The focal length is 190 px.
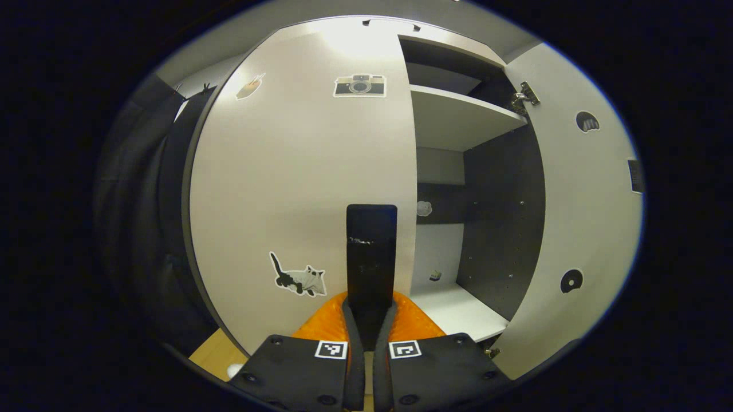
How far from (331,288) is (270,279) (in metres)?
0.065

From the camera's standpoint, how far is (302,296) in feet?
0.515

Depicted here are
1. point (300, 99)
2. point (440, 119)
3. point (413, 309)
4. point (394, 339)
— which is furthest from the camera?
point (440, 119)

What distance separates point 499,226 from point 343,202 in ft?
1.209

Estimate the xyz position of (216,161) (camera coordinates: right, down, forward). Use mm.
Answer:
(-168, -60, 151)

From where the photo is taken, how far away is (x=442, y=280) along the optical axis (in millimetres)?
503

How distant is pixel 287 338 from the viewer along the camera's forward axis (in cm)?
6.2

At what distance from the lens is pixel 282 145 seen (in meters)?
0.152

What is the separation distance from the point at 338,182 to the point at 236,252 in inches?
5.44

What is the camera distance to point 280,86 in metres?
0.149

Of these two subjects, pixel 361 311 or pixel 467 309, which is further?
pixel 467 309

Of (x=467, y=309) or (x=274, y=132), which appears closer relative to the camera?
(x=274, y=132)

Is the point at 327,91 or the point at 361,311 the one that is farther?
the point at 327,91

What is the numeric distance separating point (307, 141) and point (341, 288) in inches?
6.21

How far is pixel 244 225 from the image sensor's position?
0.508 ft

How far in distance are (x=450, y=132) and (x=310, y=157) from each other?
34.8cm

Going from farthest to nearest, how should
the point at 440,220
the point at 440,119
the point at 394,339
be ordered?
the point at 440,220 > the point at 440,119 > the point at 394,339

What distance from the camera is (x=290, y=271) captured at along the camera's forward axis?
0.511 feet

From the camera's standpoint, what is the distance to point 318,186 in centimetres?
15.5

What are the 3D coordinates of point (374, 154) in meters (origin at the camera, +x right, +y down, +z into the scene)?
(0.008, -0.052, 0.153)

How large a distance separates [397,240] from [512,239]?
0.994 ft

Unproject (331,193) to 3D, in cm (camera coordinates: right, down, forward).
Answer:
(-2.9, -1.4, 15.4)

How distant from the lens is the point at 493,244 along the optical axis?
13.44 inches
